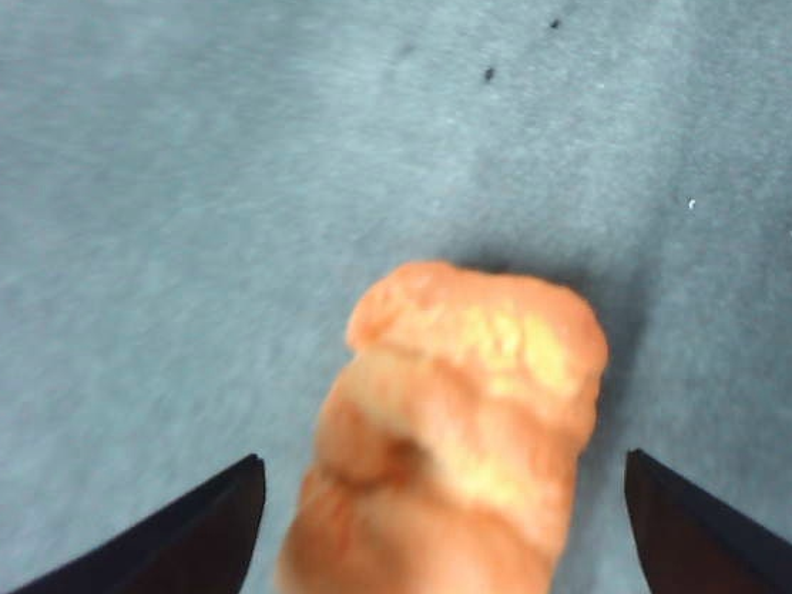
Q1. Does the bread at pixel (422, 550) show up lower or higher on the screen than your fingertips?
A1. lower

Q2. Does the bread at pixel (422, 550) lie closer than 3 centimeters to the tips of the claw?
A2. yes

